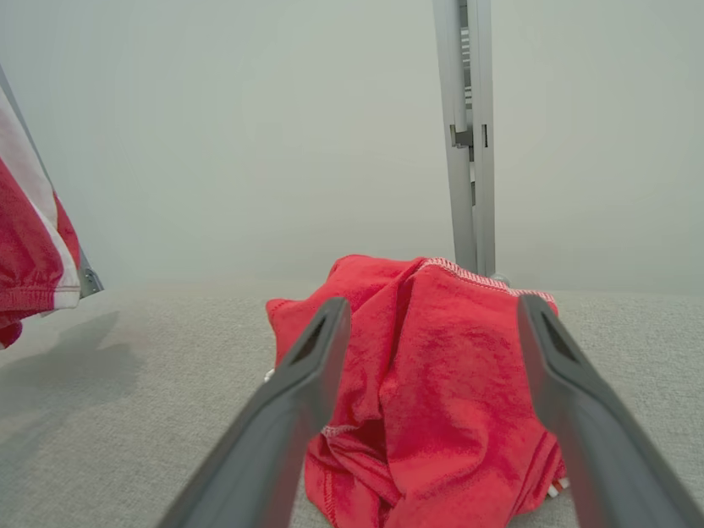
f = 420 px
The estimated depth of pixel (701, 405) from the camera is 23.3cm.
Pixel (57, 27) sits 92.9cm from the camera.
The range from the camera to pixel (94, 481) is 29.0cm.
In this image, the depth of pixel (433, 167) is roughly 71.7cm.
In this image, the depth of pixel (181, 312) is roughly 50.6cm.
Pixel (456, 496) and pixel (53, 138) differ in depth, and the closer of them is pixel (456, 496).
